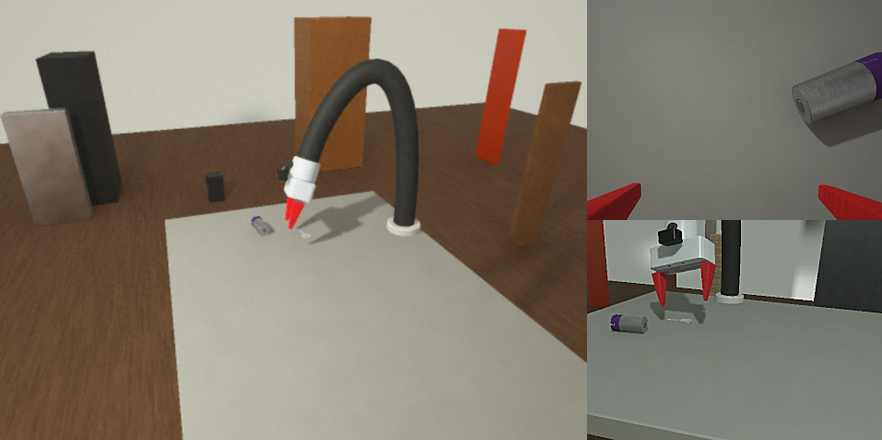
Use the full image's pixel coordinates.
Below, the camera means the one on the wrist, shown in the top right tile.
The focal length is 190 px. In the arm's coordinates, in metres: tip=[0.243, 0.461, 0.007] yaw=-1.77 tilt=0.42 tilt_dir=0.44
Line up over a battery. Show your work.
Battery: at (847, 87)
Where the gripper would land: (741, 183)
Gap right in the image ~ 0.077 m
Gap up in the image ~ 0.067 m
Image right, in the arm's axes = (cos(yaw), sin(yaw)) = (cos(-1.77), sin(-1.77)) = (-0.198, -0.980)
Image up, in the arm's axes = (-sin(yaw), cos(yaw)) = (0.980, -0.198)
Move = gap right * image right + gap up * image up = 0.077 * (-0.198, -0.980) + 0.067 * (0.980, -0.198) = (0.050, -0.089) m
Target = tip + move = (0.243, 0.461) + (0.050, -0.089) = (0.293, 0.372) m
Length of the move = sqrt(0.050**2 + (-0.089)**2) = 0.102 m
Already lined up (within 0.02 m)? 0.102 >= 0.02, so no
